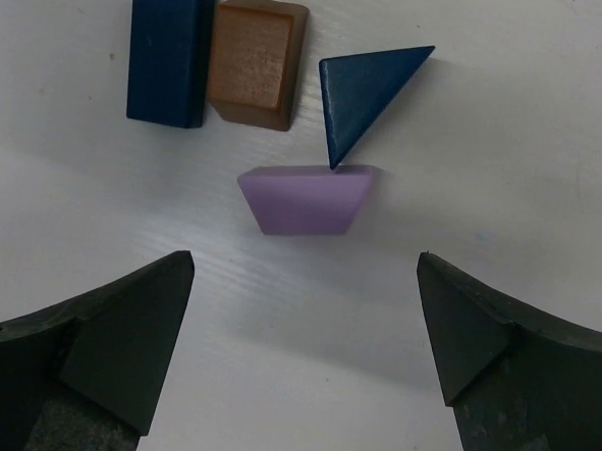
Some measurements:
1. As the wrist camera sees it, which direction, left or right, takes the gripper away from contact with the blue bar?
right
2. If a cursor that belongs on the blue bar sat on the lavender trapezoid instead, which way would it be off, left or right?
right
3. If you cut the photo vertically between the brown-orange block at pixel x=252, y=61 and the blue triangle, would the blue triangle be on the left-hand piece?
no
4. With y measured upward from the image's bottom edge, is the y of the lavender trapezoid greater than the y of the blue triangle?
no
